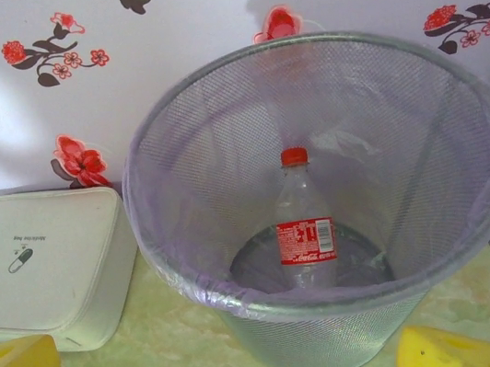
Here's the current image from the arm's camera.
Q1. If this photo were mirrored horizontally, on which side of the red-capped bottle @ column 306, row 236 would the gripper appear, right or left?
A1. right

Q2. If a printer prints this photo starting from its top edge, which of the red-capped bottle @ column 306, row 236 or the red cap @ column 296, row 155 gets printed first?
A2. the red cap

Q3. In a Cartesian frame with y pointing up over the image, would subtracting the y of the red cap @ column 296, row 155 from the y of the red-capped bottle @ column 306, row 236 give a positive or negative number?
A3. negative

